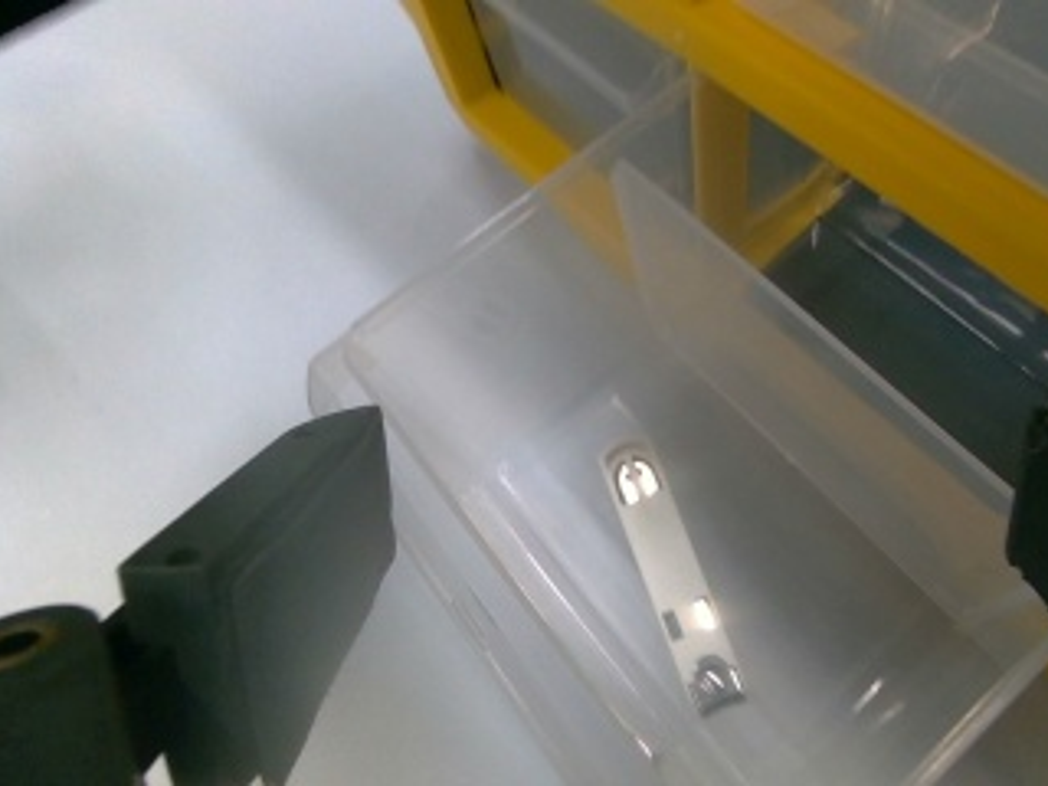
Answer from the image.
In real life, the white nail clipper at (666, 558) is about 79 millimeters long.
The estimated depth of the white nail clipper at (666, 558) from the camera is 206 millimeters.
Width-wise, the white nail clipper at (666, 558) comes in at 16 millimeters.
